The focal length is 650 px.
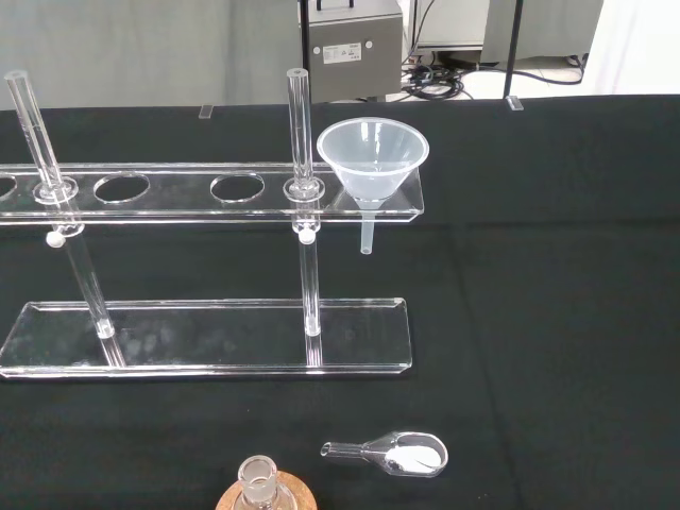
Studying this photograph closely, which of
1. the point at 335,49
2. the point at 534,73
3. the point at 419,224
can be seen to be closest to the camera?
the point at 419,224

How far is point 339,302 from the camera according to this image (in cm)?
70.2

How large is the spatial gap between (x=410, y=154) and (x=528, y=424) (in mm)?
265

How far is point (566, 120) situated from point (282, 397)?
2.187ft

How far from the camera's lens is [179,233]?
79.5 centimetres

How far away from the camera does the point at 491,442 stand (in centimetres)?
57.2

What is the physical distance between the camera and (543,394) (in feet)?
2.007

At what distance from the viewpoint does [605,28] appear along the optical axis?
1794 millimetres

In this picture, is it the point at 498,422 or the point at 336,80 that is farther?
the point at 336,80

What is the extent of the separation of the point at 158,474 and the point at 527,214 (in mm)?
533

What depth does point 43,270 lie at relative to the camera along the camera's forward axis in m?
0.743

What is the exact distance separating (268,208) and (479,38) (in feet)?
6.602

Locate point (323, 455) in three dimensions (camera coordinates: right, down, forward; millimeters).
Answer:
(-17, 172, 561)

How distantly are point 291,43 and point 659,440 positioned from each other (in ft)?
4.916

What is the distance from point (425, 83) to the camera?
2.454 metres

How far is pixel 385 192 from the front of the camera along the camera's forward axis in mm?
518

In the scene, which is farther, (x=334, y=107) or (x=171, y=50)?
(x=171, y=50)

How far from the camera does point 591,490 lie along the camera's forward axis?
53.9 centimetres

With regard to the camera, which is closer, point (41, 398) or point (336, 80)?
point (41, 398)

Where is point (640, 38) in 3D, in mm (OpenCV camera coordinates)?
(752, -553, 1661)

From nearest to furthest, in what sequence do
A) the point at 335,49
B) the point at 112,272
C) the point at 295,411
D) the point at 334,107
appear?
the point at 295,411 → the point at 112,272 → the point at 334,107 → the point at 335,49

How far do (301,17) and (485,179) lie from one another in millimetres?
958

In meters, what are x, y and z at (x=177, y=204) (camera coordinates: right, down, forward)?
(-0.135, -0.042, 0.530)
